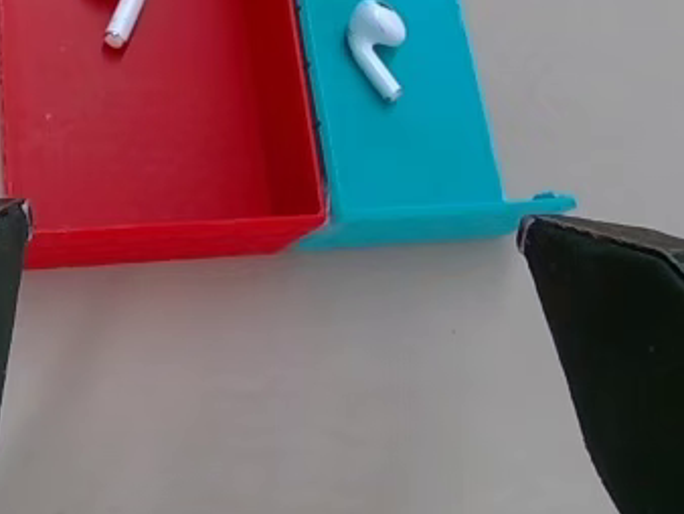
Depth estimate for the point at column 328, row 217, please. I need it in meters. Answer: ~0.196 meters.
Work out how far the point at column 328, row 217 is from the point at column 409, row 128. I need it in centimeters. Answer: ~6.1 centimeters.
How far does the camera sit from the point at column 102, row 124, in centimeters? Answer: ~20.4 centimeters.
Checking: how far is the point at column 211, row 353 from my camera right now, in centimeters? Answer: ~20.2 centimeters.
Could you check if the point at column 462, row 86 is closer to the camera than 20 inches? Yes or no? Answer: Yes.
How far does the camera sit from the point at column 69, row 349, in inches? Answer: ~7.4 inches.
